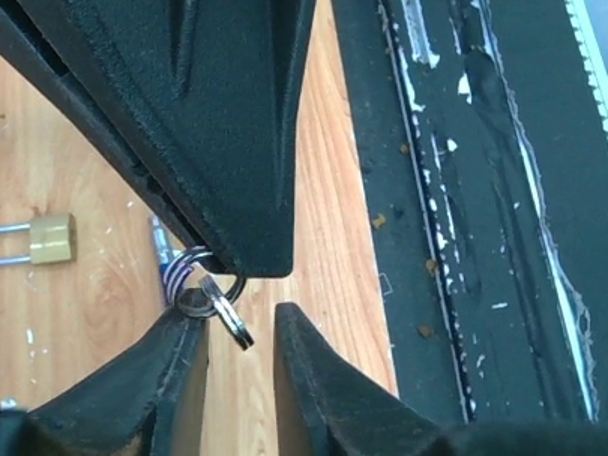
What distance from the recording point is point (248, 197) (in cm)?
10.9

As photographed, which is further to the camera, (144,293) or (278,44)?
(144,293)

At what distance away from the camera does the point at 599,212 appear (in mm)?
409

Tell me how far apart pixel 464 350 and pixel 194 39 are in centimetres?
31.5

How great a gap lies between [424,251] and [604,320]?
108 millimetres

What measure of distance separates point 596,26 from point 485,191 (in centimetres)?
14.4

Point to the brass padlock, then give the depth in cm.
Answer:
[24,242], 39.1 cm

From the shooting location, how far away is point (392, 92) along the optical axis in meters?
0.443

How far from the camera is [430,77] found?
1.438ft

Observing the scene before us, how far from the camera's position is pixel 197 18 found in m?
0.105

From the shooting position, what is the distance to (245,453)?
0.359m

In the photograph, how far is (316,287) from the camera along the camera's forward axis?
0.390m

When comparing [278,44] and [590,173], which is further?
[590,173]

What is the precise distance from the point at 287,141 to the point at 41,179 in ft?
1.097

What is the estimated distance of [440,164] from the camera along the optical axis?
16.50 inches

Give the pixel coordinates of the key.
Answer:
[237, 327]

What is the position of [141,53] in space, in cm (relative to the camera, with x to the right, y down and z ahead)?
(-2.5, -2.7, 9.7)

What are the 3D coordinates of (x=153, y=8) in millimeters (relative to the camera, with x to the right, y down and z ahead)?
(-24, -34, 99)
